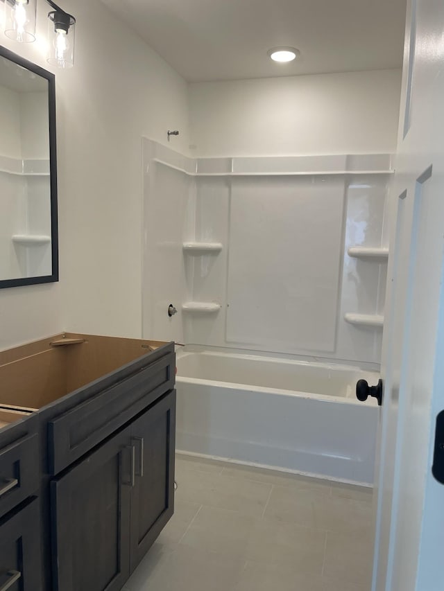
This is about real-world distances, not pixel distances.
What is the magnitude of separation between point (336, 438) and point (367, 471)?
24cm

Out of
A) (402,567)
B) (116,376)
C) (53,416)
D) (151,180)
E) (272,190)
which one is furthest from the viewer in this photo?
(272,190)

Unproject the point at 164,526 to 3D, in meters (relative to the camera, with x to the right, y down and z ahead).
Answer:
(-0.25, 0.99, 1.84)

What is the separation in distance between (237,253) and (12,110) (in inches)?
80.9

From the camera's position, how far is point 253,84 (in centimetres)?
326

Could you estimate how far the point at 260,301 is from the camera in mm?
3430

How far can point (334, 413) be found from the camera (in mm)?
2521

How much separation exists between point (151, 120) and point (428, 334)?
8.39 ft

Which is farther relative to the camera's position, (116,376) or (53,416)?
(116,376)

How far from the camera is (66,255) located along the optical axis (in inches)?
79.7

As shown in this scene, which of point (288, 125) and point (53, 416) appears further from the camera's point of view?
point (288, 125)

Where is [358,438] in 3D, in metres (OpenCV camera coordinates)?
(0.79, 0.83, 2.49)

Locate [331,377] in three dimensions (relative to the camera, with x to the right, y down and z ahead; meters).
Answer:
(0.81, 0.61, 3.19)

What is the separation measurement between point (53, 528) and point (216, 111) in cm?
305

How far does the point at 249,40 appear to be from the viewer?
101 inches

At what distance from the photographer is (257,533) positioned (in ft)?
6.66

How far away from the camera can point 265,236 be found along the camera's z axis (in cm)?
337

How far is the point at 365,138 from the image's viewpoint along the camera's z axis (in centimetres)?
309

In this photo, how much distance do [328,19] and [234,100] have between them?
3.71 ft

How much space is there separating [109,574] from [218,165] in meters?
2.78

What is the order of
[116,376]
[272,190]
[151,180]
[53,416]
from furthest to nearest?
[272,190]
[151,180]
[116,376]
[53,416]

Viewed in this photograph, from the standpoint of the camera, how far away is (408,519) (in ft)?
2.35

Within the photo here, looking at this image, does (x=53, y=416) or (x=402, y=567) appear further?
(x=53, y=416)
